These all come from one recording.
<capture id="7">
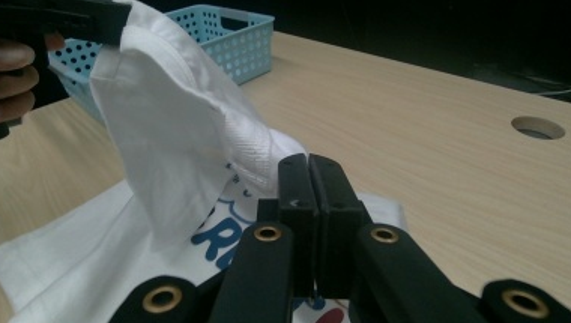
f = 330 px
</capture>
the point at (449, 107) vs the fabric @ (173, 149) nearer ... The fabric @ (173, 149)
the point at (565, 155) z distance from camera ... 33.3 cm
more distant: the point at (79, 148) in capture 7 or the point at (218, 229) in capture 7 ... The point at (79, 148) in capture 7
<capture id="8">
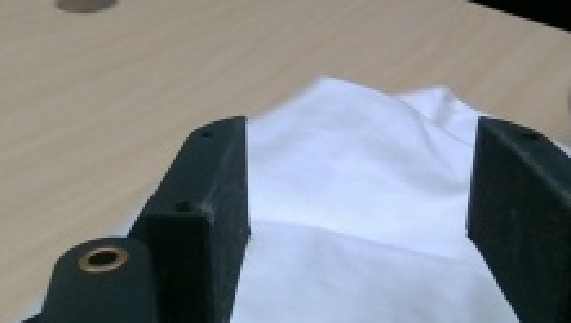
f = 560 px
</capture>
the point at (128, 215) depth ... 26.6 cm
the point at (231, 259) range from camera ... 9.0 cm
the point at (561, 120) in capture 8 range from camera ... 34.8 cm
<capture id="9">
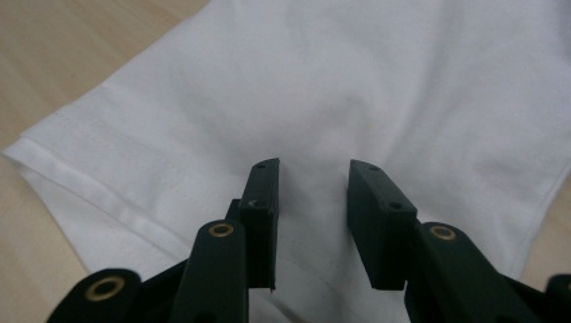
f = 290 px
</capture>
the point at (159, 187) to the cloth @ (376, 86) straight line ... 8.8 cm
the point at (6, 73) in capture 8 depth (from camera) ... 37.0 cm
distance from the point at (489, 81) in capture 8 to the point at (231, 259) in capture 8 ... 34.1 cm
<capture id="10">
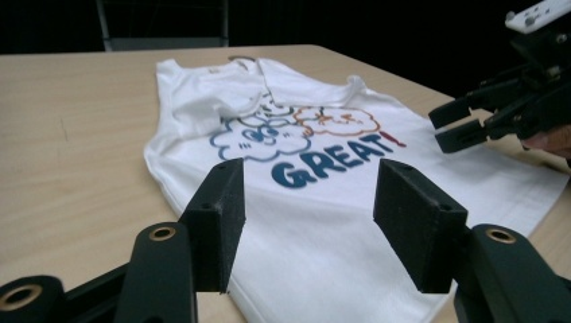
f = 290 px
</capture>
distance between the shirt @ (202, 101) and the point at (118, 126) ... 8.5 cm
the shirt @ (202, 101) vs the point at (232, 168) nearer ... The point at (232, 168)
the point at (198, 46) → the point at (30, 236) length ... 209.6 cm
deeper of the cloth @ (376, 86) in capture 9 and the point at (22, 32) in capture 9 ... The point at (22, 32) in capture 9
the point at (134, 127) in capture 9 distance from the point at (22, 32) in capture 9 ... 10.6 cm
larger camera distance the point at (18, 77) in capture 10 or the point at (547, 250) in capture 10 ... The point at (18, 77) in capture 10
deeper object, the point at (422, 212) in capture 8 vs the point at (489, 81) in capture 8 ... The point at (489, 81) in capture 8
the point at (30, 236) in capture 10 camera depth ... 16.7 cm
